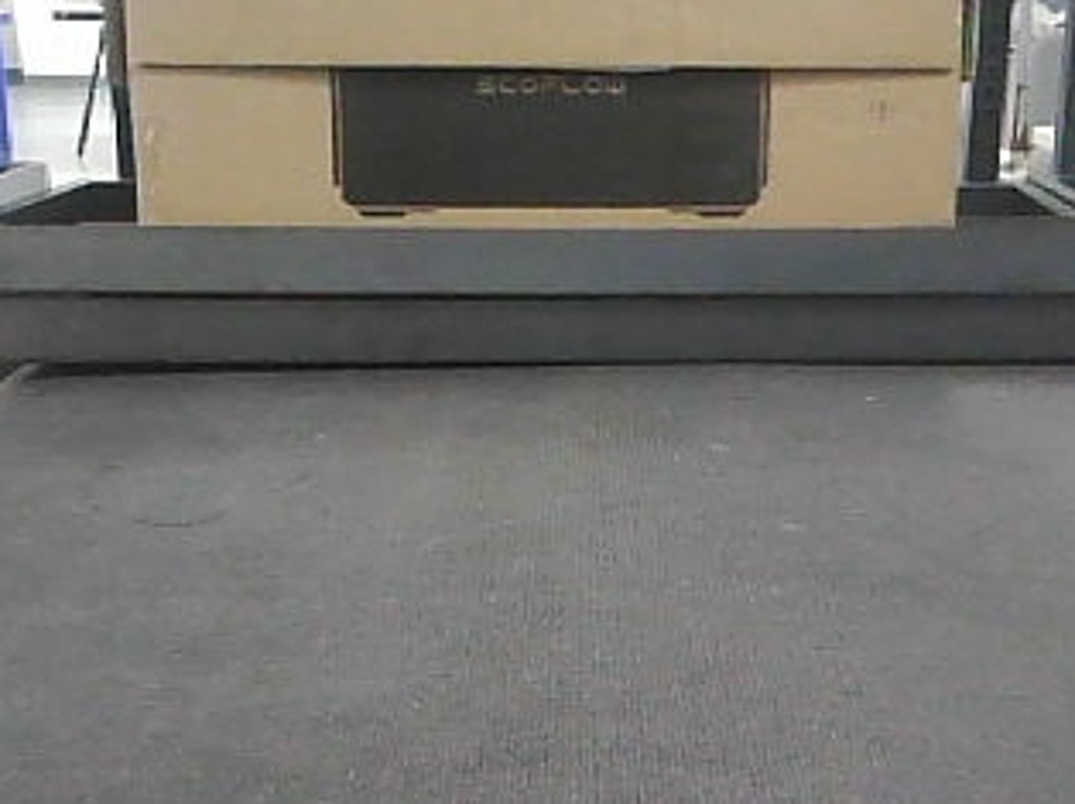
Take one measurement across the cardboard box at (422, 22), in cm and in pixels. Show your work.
Actual size: about 45.5 cm
Endpoints: (128, 22), (960, 22)
Size in the image = 960 - 128 = 832 px
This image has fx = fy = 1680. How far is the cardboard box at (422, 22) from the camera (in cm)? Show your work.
Distance = focal length * actual size / size in the image = 1680 * 45.5 / 832 = 91.9 cm
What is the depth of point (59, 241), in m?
0.91
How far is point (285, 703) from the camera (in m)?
0.54
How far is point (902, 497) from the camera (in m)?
0.73
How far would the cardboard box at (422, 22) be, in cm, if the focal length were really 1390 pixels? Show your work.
Distance = focal length * actual size / size in the image = 1390 * 45.5 / 832 = 76.0 cm
